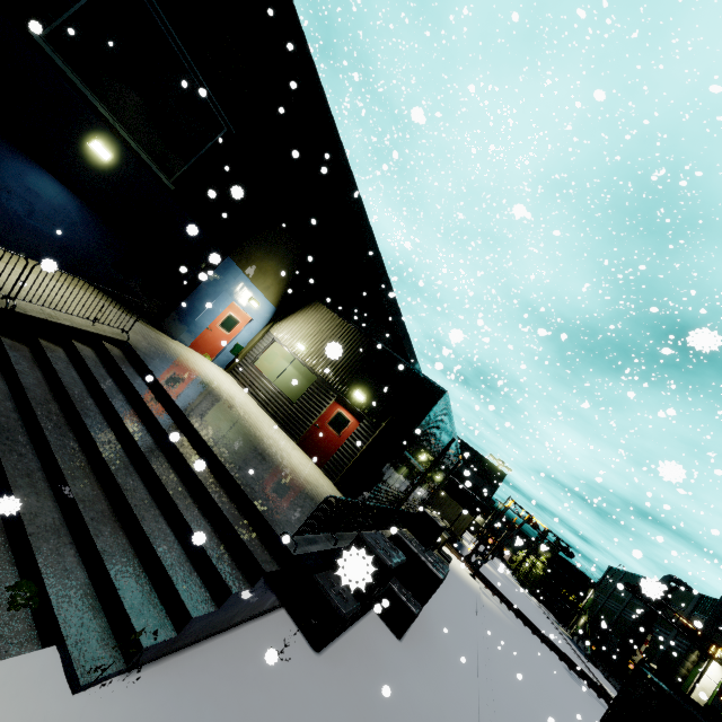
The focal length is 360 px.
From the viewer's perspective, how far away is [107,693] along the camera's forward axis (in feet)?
11.6

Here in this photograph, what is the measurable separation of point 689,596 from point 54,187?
2648 inches

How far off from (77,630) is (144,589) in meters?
0.77

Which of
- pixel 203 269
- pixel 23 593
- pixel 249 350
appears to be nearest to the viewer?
pixel 23 593

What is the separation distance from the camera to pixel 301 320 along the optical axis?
16.0 meters

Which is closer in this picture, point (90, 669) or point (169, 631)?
point (90, 669)

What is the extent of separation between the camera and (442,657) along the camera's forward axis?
10.9 metres

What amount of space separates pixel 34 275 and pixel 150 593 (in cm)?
829

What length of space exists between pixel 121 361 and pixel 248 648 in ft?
20.4

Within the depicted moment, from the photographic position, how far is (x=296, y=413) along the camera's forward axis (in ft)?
46.8

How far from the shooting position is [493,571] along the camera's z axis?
6288 cm

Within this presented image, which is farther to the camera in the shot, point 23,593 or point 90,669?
point 23,593

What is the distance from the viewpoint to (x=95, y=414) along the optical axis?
6.45 meters

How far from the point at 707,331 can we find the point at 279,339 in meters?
15.5

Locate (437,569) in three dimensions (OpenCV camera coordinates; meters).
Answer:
(2.36, 6.46, 11.21)

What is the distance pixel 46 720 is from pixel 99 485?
2906 millimetres

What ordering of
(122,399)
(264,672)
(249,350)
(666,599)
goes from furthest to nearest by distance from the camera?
(666,599) → (249,350) → (122,399) → (264,672)

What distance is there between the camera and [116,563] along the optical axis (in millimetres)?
4441

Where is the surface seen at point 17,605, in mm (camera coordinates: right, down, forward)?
(-3416, 2429, 3590)

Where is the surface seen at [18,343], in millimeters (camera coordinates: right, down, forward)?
(-6702, -342, 7066)

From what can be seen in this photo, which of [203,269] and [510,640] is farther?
[510,640]

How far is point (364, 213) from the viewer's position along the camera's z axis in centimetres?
1581

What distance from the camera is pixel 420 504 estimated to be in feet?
83.4
